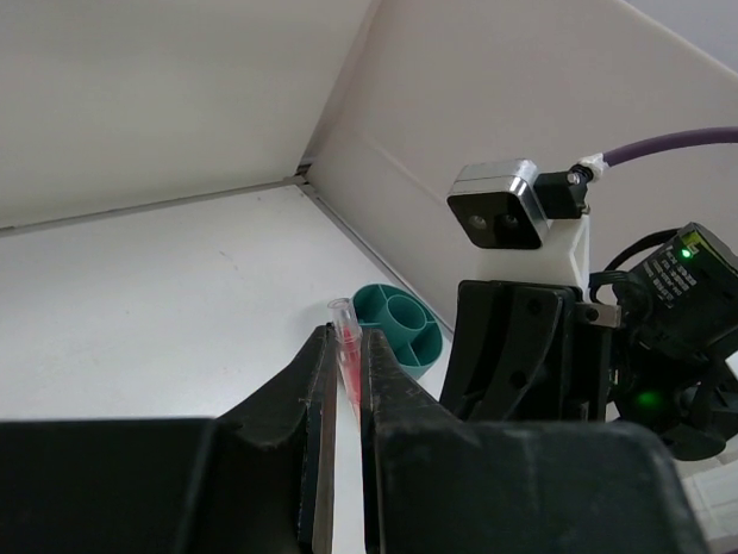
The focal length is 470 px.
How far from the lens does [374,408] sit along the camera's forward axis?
82 millimetres

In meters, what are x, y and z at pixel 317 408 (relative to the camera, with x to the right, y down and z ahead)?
(-0.009, 0.024, 0.084)

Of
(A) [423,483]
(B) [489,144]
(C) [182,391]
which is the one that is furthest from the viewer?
(B) [489,144]

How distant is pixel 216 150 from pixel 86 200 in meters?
0.21

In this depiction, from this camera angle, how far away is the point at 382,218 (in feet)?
3.13

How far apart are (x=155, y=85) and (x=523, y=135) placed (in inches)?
21.38

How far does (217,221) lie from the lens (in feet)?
2.54

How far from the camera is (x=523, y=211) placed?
0.697ft

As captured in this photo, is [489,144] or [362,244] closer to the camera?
[489,144]

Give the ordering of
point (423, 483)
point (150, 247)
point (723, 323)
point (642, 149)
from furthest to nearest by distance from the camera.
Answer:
point (150, 247)
point (723, 323)
point (642, 149)
point (423, 483)

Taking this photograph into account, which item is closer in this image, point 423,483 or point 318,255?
point 423,483

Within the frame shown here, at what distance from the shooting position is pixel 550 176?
0.698ft

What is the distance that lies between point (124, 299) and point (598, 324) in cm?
56.6

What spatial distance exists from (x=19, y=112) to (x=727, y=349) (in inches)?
26.40

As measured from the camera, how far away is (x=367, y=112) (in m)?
0.91

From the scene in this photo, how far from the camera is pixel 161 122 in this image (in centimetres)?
64.5

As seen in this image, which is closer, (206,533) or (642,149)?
(206,533)

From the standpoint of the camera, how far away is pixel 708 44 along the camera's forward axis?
0.64 meters

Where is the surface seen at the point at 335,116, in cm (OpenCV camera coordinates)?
(-6.8, -32.5, 94.9)

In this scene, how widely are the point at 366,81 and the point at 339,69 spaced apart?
0.07m

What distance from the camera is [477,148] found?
0.80 m

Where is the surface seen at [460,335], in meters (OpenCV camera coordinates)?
(0.044, 0.028, 0.226)

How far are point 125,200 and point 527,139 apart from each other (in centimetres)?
63.2
